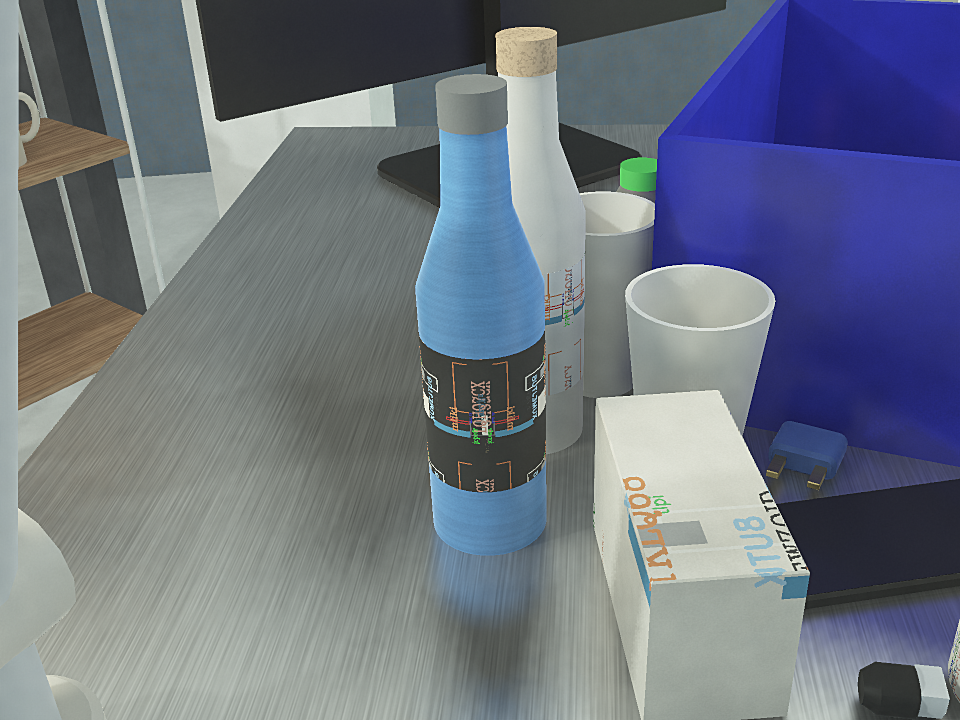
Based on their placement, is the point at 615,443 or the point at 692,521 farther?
the point at 615,443

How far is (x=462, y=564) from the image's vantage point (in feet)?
1.71

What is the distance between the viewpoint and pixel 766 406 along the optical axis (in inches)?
23.75

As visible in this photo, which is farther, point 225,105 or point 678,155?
point 225,105

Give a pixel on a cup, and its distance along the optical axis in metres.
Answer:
(698, 349), 0.508 metres

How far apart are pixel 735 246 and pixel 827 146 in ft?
1.24

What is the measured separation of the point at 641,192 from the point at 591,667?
34.5 cm

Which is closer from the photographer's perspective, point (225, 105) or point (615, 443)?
point (615, 443)

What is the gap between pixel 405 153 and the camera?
3.385 ft

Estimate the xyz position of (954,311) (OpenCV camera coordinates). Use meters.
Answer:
(0.244, -0.025, 0.533)

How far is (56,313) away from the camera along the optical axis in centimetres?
166.0

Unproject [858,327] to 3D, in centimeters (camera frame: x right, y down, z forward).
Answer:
(20.3, -1.7, 55.7)

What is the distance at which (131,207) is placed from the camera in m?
2.90

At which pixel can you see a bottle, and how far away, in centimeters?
(482, 335), 46.1 centimeters

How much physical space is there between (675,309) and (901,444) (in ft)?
0.49

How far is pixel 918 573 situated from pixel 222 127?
149.5 centimetres

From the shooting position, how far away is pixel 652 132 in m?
1.09

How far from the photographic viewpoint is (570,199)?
21.05 inches

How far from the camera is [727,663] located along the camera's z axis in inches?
16.23
